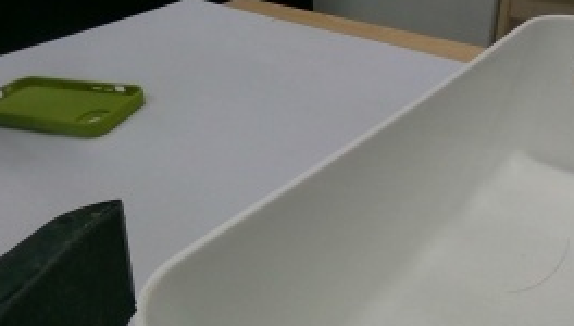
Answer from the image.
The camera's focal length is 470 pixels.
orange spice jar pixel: Not in this picture.
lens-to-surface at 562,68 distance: 27 centimeters.
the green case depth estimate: 45 centimeters.
